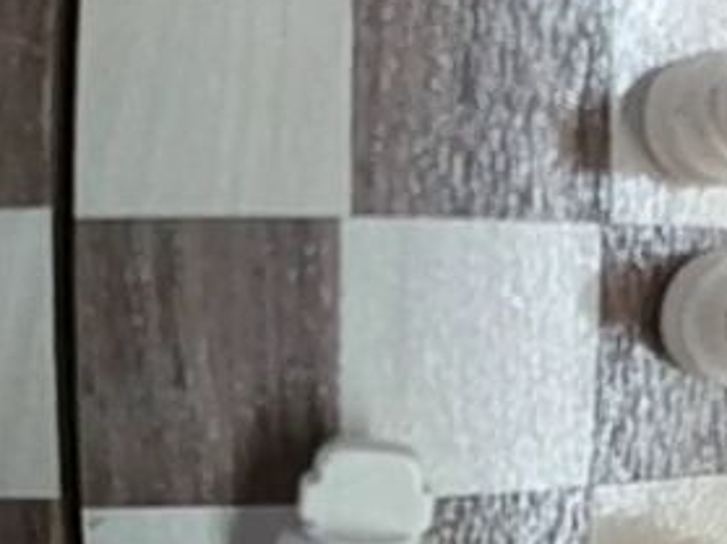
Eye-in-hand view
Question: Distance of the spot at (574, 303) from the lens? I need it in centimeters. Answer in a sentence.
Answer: In this image, the depth of the spot at (574, 303) is roughly 9.6 centimetres.

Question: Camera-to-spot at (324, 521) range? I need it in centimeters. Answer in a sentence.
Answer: The z-distance from the camera to the spot at (324, 521) is 8.1 centimetres.

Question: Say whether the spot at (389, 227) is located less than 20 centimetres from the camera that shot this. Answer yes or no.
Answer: Yes

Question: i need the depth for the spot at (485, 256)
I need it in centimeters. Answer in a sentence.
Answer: The spot at (485, 256) appears at a camera distance of 9.4 centimetres.

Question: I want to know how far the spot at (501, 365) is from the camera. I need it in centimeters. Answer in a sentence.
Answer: The z-distance from the camera to the spot at (501, 365) is 9.5 centimetres.

